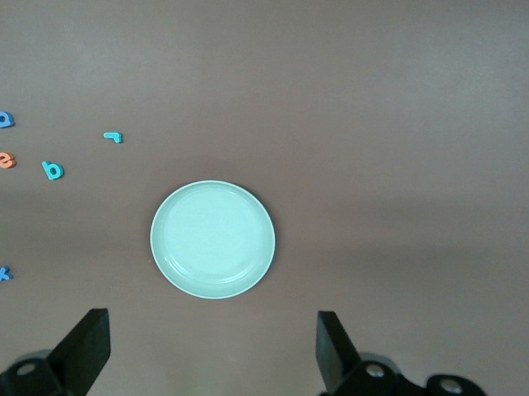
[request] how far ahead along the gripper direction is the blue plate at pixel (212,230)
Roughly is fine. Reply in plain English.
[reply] Counting only the direction the gripper points, the blue plate at pixel (212,230) is ahead of the jaw tips by 16 inches.
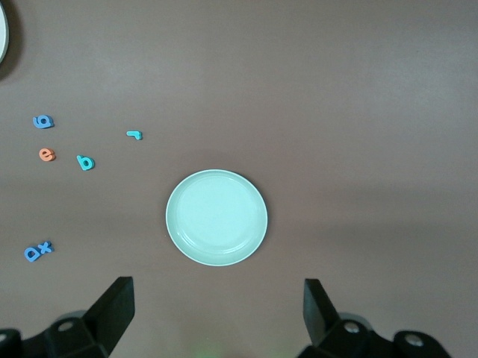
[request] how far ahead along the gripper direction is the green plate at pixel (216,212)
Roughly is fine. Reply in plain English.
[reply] Counting only the direction the gripper points, the green plate at pixel (216,212) is ahead of the jaw tips by 16 inches.
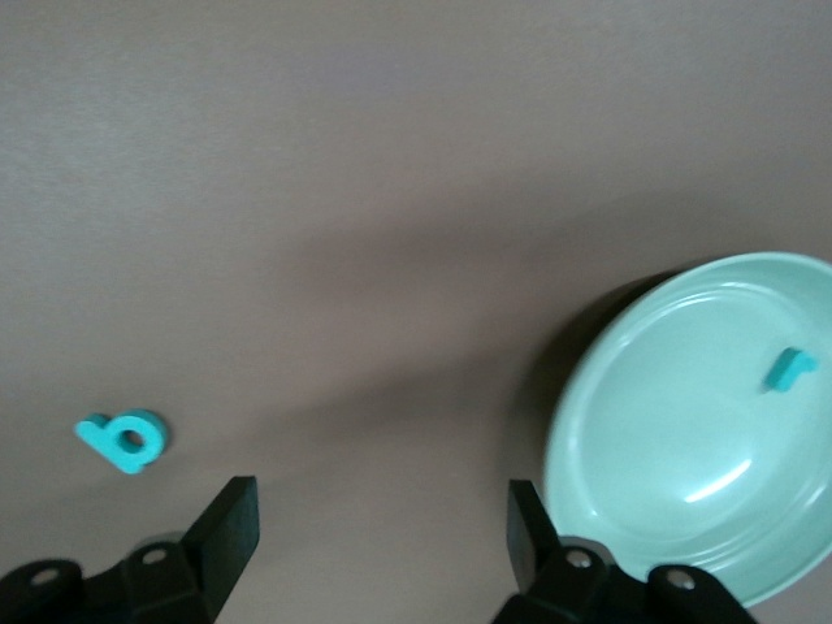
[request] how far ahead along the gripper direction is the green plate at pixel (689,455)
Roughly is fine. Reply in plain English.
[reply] Counting only the direction the gripper points, the green plate at pixel (689,455) is ahead of the jaw tips by 4 inches.
